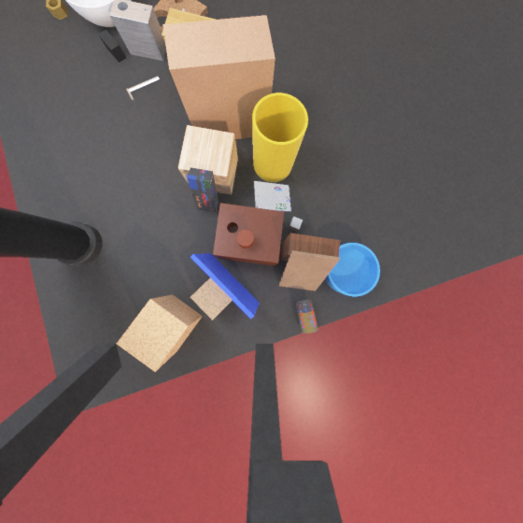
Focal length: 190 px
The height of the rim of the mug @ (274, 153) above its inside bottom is 12.1 centimeters.
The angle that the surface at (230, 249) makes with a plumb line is 90 degrees.
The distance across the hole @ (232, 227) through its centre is 2.1 centimeters.
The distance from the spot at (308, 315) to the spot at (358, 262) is 16.3 centimeters.
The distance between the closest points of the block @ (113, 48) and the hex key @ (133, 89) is 7.5 centimeters.
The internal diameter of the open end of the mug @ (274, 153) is 8.4 centimeters.
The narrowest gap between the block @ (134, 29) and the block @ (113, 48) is 1.3 centimeters.
